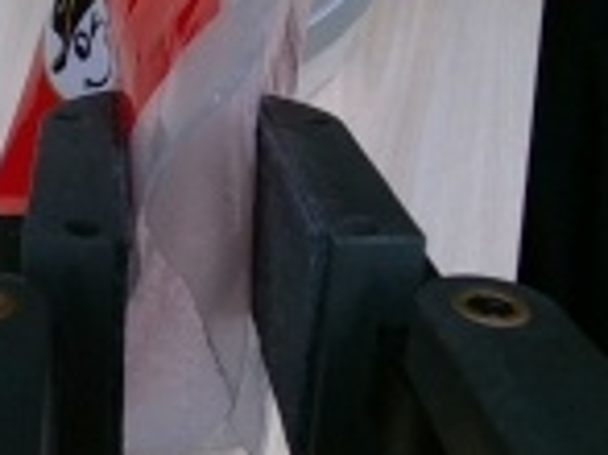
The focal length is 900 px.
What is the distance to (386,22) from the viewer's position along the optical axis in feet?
1.25

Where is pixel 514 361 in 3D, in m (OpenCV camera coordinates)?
(0.016, 0.010, 0.075)

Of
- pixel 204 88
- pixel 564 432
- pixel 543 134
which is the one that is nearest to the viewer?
pixel 564 432

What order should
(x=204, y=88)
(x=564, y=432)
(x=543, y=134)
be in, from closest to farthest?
(x=564, y=432) < (x=204, y=88) < (x=543, y=134)

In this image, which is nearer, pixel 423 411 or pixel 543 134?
pixel 423 411

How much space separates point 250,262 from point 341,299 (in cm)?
2.9

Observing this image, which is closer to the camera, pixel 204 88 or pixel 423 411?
pixel 423 411

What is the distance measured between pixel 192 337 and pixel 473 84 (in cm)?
29.0

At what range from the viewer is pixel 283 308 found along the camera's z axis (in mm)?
96

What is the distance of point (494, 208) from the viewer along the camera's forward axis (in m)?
0.37

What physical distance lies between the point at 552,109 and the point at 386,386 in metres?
0.40

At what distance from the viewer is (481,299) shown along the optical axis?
0.08 meters

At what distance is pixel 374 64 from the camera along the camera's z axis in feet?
1.23

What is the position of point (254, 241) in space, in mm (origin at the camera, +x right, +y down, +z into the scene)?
(-6, 2, 111)

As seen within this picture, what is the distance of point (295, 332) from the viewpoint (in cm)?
9.2

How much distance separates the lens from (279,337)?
0.324 feet

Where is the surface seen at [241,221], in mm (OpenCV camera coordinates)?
(-8, -1, 112)

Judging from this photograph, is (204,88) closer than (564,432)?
No

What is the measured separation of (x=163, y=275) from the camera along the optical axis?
10.7 centimetres

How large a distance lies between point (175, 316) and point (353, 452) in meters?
0.03

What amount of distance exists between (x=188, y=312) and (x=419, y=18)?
296 millimetres

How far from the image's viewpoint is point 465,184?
37.1 centimetres

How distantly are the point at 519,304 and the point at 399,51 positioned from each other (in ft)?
1.00
